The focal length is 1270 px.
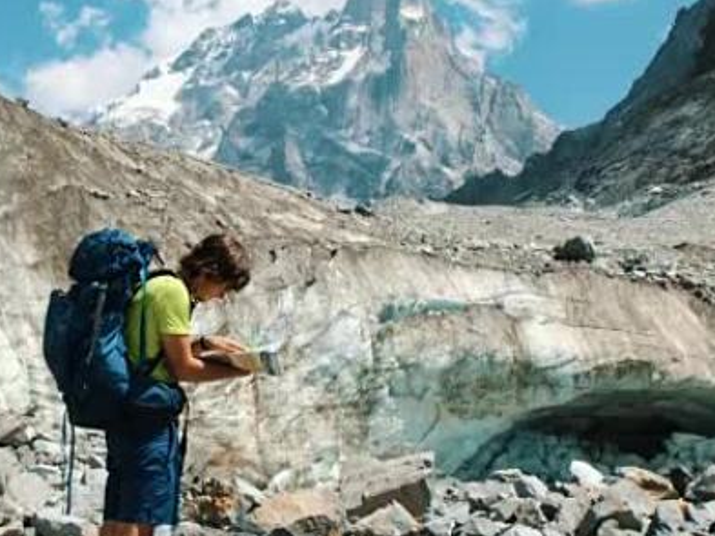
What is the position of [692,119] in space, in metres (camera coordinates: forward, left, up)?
(77.53, -20.35, 9.07)

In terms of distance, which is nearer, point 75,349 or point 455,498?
point 75,349

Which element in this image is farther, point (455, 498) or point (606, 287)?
point (606, 287)

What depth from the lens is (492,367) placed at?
15595 mm

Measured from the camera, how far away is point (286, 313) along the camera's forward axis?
1473 cm

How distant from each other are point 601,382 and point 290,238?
4.42 metres

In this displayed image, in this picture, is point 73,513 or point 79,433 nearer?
point 73,513

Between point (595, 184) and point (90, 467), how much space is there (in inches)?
2656

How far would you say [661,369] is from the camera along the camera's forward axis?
16.7 meters

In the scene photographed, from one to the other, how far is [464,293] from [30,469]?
654 cm

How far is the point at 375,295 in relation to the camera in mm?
15369

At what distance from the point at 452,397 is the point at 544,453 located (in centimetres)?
219

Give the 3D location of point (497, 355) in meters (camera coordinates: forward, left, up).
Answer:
(15.62, -1.73, -1.08)

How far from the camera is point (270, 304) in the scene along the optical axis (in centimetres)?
1465

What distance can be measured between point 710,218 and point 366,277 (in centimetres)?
2967

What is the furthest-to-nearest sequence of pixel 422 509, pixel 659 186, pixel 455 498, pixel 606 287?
pixel 659 186 → pixel 606 287 → pixel 455 498 → pixel 422 509

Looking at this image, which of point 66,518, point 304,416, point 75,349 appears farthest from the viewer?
point 304,416

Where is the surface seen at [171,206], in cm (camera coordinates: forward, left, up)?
(1626, 238, 79)

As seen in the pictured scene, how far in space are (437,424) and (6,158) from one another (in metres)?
6.13

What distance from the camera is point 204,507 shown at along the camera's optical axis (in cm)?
944

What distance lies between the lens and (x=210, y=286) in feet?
19.3

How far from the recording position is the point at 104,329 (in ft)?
17.9

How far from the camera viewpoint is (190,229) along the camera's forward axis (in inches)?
630
